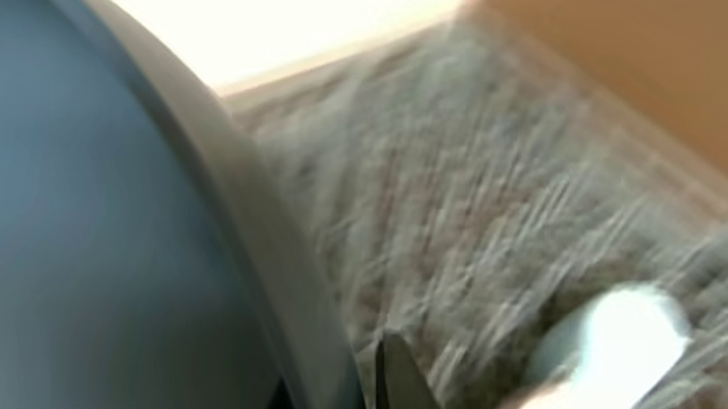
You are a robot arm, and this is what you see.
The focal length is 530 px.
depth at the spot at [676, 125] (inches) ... 21.2
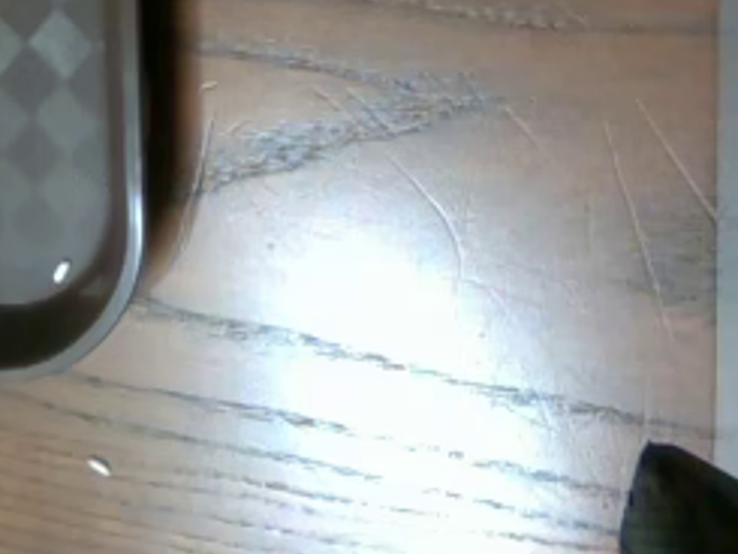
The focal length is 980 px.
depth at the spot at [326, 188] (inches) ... 8.4
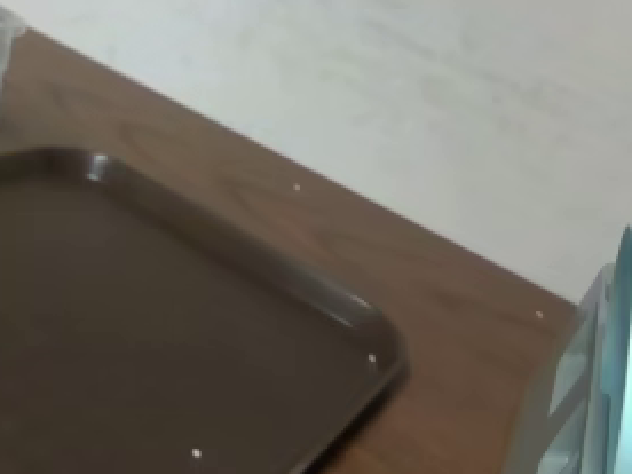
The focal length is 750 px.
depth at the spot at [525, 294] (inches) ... 23.7
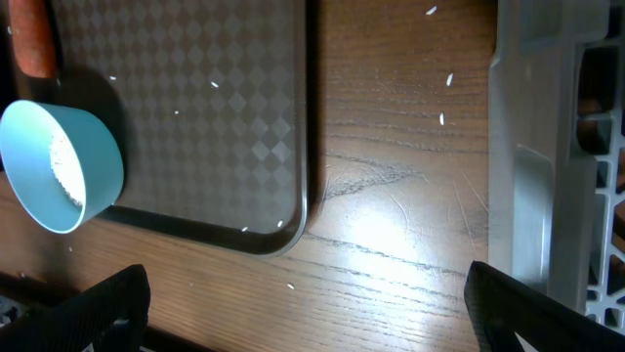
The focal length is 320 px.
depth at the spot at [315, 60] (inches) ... 8.2
